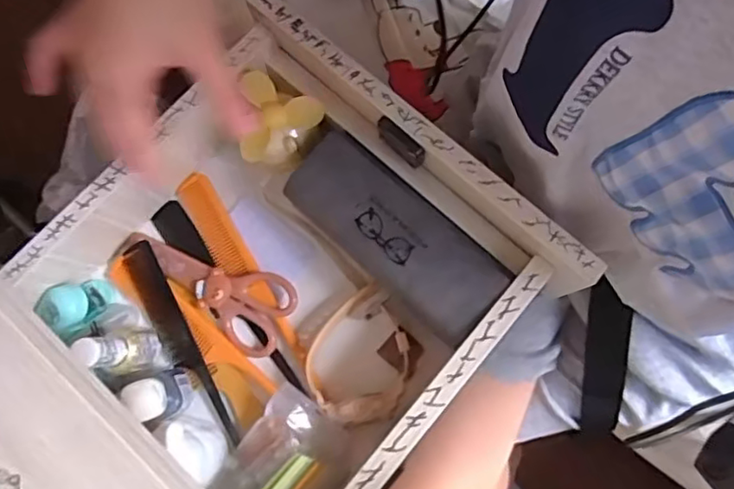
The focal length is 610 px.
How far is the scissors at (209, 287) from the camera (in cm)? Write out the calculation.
Edge pixels: (131, 234), (277, 349)
Actual size parallel to the image plane ≈ 13.6 cm
Apparent size = √((277 − 131)² + (349 − 234)²) = 186 px
Distance from the camera = focal length × actual size / apparent size = 610 × 13.6 / 186 = 44.6 cm
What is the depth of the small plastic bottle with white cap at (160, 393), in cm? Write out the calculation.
Edge pixels: (120, 402), (188, 374)
Actual size parallel to the image plane ≈ 4.7 cm
Apparent size = √((188 − 120)² + (402 − 374)²) = 74 px
Distance from the camera = focal length × actual size / apparent size = 610 × 4.7 / 74 = 38.7 cm
